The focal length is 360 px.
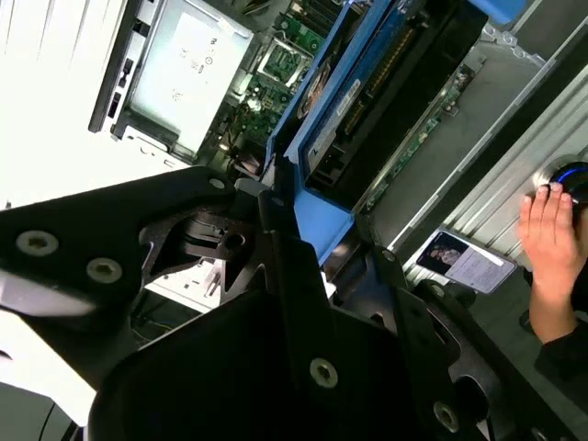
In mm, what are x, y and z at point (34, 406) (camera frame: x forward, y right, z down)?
(1084, -778, 567)

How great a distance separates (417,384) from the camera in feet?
0.244

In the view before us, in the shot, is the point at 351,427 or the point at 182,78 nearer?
the point at 351,427

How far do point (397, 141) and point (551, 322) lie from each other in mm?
639

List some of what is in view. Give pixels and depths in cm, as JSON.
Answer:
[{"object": "round button", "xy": [571, 175], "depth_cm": 50.3}, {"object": "disk", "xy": [340, 100], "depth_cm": 14.2}, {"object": "motherboard", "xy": [284, 54], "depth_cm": 45.2}]

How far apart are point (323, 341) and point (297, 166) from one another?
0.091 m

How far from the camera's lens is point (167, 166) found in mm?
367

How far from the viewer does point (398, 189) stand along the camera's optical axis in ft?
1.633

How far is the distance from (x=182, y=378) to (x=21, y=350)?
0.030 meters

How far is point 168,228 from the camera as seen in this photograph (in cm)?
9.1

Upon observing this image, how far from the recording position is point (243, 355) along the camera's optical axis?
0.070 metres

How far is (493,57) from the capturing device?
41.5cm

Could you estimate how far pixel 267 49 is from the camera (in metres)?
0.425

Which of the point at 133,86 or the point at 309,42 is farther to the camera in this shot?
the point at 309,42

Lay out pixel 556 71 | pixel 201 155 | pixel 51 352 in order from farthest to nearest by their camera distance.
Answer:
pixel 201 155, pixel 556 71, pixel 51 352

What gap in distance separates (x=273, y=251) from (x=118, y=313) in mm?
38

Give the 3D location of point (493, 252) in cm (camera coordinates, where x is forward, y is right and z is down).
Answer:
(60.2, 33.6, 5.6)

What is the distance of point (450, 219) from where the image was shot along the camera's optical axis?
22.84 inches
